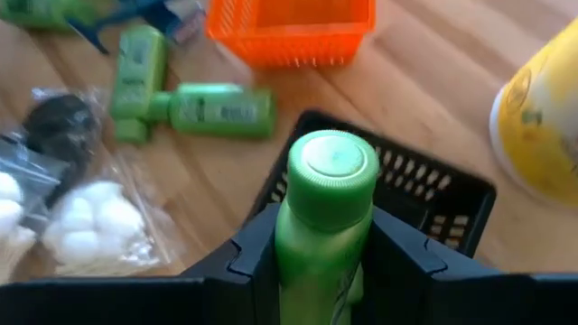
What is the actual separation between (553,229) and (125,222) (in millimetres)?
294

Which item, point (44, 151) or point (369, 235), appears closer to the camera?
point (369, 235)

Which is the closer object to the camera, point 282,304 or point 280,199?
point 282,304

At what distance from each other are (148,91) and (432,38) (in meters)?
0.231

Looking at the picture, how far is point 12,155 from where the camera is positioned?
0.225 m

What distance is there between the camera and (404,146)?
0.159 meters

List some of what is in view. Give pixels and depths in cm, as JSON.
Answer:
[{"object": "green mini bottle", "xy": [327, 212], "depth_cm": 6.7}]

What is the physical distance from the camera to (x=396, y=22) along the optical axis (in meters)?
0.240

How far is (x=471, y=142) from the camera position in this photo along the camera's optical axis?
208 millimetres

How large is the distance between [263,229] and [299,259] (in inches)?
0.50

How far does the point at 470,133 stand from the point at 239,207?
177 mm

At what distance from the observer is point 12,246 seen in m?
0.209

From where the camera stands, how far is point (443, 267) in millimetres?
60

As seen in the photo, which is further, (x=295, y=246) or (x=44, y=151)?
(x=44, y=151)

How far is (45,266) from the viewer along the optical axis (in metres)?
0.230

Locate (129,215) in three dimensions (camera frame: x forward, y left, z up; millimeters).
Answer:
(217, 124, -40)

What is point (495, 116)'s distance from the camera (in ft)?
0.650

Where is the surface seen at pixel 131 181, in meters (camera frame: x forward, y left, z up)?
(0.236, 0.133, -0.016)
